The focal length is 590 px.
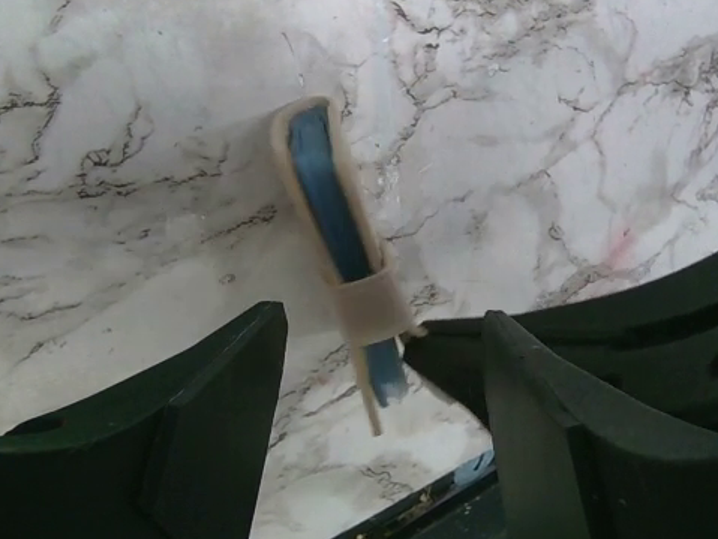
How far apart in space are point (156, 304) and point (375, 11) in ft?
0.461

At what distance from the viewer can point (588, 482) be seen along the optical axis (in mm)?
64

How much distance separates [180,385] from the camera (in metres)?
0.094

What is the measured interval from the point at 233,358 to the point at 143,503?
37mm

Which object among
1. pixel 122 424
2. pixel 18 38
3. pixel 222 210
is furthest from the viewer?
pixel 222 210

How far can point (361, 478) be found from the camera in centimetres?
29.7

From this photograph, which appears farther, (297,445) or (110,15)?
(297,445)

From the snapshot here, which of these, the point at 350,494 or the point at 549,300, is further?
the point at 549,300

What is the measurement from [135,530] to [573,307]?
12.9 centimetres

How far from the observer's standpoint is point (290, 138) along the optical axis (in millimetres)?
208

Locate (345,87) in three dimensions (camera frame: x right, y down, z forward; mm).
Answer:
(-5, -73, 233)

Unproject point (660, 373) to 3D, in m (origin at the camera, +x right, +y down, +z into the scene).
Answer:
(0.065, 0.023, 0.123)

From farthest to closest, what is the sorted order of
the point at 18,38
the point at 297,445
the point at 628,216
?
the point at 628,216 → the point at 297,445 → the point at 18,38

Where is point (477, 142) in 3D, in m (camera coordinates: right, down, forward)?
(0.057, -0.060, 0.275)

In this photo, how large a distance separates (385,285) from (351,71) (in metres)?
0.099

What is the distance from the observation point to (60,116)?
0.610ft

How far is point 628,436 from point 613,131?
300 mm

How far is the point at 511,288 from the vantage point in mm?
317

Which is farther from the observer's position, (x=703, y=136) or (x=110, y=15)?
(x=703, y=136)

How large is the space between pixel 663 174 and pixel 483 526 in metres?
0.252

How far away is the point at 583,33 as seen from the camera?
0.293m

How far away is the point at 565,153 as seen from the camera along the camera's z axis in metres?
0.310

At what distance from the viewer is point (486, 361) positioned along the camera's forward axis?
141 millimetres
